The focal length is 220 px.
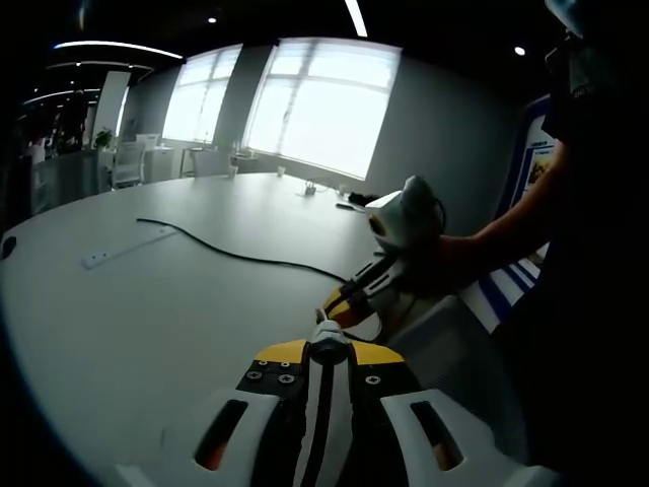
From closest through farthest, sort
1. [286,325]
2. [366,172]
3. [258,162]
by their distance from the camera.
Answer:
[286,325] < [366,172] < [258,162]

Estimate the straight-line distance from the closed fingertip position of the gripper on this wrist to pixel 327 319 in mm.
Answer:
125

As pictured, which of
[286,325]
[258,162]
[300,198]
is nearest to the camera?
[286,325]

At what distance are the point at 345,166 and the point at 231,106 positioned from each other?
220.6cm

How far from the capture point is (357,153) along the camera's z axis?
231.5 cm

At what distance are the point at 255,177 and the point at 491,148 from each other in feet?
7.77

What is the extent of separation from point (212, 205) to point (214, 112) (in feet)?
11.00

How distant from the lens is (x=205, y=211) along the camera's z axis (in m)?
0.69

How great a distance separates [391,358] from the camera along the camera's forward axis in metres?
0.08

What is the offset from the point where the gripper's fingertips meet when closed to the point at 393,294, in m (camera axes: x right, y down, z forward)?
(0.069, -0.005, 0.107)

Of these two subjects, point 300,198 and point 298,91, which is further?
point 298,91

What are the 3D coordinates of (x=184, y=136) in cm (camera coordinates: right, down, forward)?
(-288.5, -219.6, 317.4)

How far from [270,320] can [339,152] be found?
2401 millimetres

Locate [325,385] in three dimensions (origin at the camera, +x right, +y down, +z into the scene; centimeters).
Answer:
(-0.2, 7.5, 9.9)

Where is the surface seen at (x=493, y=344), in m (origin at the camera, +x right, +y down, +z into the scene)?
(0.191, 0.114, 0.173)

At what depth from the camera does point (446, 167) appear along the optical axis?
6.233 ft

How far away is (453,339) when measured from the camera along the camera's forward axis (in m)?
0.24

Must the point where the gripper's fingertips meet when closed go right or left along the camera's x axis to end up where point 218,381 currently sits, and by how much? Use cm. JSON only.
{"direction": "left", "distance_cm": 14.4}

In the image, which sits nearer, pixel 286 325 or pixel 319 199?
pixel 286 325

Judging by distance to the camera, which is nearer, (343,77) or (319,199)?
(319,199)

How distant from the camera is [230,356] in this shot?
9.91 inches

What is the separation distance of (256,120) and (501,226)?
3305mm

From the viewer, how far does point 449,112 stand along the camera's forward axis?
170.7 centimetres

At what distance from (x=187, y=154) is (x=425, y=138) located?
3.56m

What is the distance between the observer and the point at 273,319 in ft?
1.14

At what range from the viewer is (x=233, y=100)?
2.62 metres

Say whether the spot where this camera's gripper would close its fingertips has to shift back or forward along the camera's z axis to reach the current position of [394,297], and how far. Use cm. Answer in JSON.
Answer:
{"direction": "forward", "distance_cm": 10.7}
